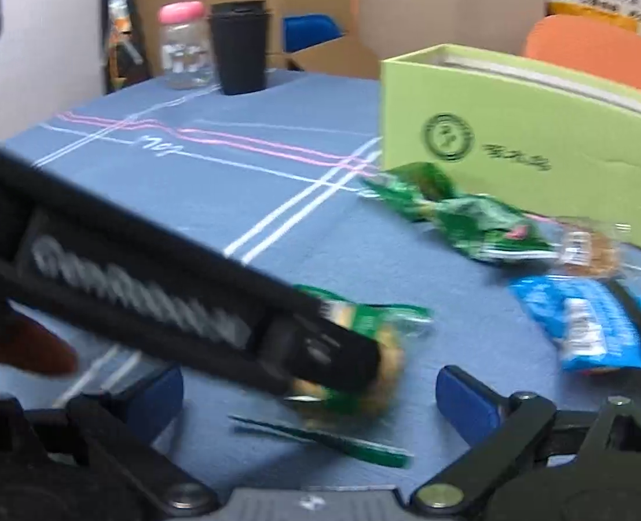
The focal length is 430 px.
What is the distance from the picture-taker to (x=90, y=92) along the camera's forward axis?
794 mm

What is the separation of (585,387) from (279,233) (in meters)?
0.192

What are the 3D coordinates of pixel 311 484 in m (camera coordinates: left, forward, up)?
(0.003, 0.137, -0.079)

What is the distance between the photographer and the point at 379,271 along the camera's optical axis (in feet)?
0.771

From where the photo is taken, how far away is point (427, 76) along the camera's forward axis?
0.274 metres

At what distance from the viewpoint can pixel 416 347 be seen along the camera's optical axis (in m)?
0.189

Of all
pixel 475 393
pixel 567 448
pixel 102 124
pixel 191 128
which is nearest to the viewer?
pixel 567 448

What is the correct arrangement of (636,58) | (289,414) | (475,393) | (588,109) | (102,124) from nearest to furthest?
(475,393)
(289,414)
(588,109)
(102,124)
(636,58)

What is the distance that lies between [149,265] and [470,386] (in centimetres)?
9.0

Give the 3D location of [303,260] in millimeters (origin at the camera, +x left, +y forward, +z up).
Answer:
(10, 242, 0)

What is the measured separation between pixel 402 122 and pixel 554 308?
179 mm

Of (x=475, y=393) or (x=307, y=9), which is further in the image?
(x=307, y=9)

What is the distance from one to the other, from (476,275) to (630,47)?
0.725m

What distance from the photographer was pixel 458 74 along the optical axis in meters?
0.262

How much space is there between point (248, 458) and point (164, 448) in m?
0.033

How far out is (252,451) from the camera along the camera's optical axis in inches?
5.80

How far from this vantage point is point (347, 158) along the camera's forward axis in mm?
356

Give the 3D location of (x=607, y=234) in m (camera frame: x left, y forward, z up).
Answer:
(-0.167, 0.211, 0.016)

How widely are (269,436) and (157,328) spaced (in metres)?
0.100

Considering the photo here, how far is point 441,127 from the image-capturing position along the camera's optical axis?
0.288m

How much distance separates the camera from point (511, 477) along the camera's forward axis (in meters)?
0.065

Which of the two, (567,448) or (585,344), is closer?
(567,448)
